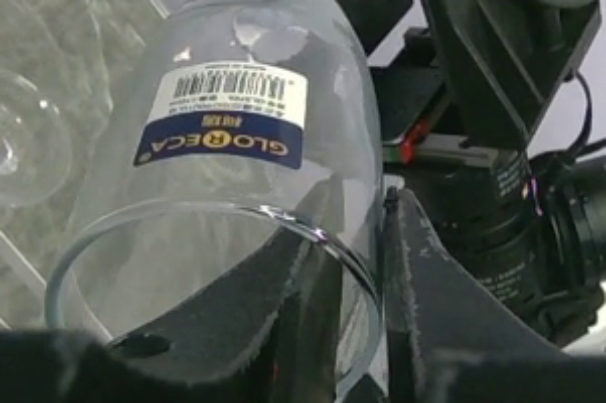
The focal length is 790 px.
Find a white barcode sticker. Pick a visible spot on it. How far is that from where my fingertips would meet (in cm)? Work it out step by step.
Where the fingertips would meet: pixel (364, 201), depth ≈ 14.9 cm
White barcode sticker: pixel (234, 87), depth ≈ 14.3 cm
Ahead = object depth - fingertip depth = 14.3 - 14.9 = -0.6 cm
Right of the fingertips ≈ -2.3 cm
Down from the fingertips ≈ -2.1 cm
Straight-line distance = √(ahead² + right² + down²) = √((-0.6)² + (-2.3)² + (-2.1)²) = 3.2 cm
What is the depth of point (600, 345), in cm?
45.7
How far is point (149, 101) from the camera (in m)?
0.145
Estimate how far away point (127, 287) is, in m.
0.131
